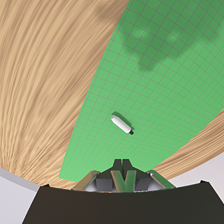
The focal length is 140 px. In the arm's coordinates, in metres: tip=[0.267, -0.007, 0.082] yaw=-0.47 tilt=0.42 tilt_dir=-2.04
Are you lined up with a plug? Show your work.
Plug: pixel (121, 124)
Spot straight below the gripper: (118, 105)
Error right in the picture ≈ 0.005 m
Error up in the picture ≈ -0.027 m
Picture right, in the arm's axes = (cos(yaw), sin(yaw)) = (cos(-0.47), sin(-0.47)) = (0.892, -0.453)
Picture up, in the arm's axes = (-sin(yaw), cos(yaw)) = (0.453, 0.892)
Move = error right × picture right + error up × picture up = 0.005 × (0.892, -0.453) + (-0.027) × (0.453, 0.892) = (-0.008, -0.026) m
Target = tip + move = (0.267, -0.007) + (-0.008, -0.026) = (0.259, -0.033) m
Distance to move = √((-0.008)² + (-0.026)²) = 0.027 m
Lined up (within 0.02 m)? 0.027 ≥ 0.02, so no
